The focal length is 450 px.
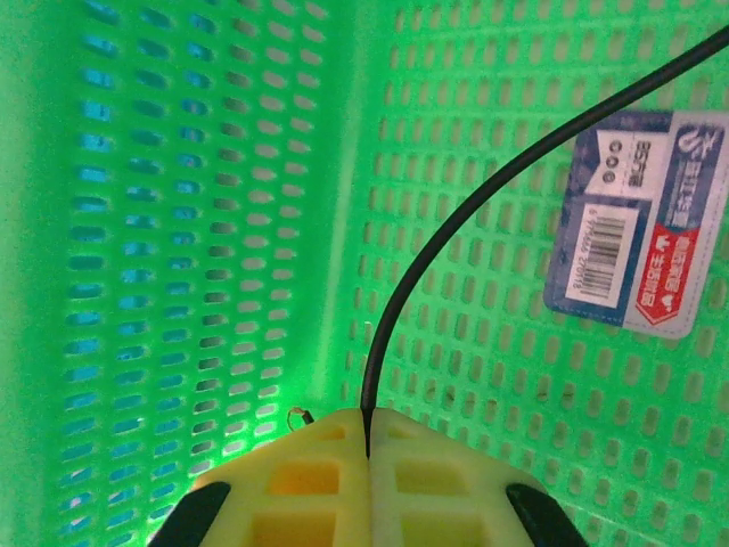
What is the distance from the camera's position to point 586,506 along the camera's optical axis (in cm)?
12.4

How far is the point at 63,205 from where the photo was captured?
4.09 inches

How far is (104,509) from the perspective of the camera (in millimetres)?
125

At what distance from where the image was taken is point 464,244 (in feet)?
0.450

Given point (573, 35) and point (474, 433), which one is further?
point (474, 433)

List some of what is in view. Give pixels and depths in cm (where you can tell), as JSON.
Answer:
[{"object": "bright green basket", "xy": [171, 228], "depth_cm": 12.5}, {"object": "thin black cable", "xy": [478, 194]}]

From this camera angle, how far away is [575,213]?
120 mm

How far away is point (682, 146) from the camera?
10.6 centimetres

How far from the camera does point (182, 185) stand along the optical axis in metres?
0.125

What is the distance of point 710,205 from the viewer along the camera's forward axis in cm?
10.4

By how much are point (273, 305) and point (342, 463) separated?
93mm

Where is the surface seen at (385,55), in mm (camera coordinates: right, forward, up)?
(8, 147, 72)

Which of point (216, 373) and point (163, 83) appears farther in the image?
point (216, 373)

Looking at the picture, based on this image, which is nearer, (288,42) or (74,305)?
(74,305)

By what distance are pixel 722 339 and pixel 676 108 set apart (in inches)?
2.22

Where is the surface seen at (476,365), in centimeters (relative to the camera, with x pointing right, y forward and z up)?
(3.5, 13.8, -2.8)

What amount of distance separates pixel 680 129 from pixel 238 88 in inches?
4.60

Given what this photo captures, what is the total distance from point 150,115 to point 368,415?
93 mm
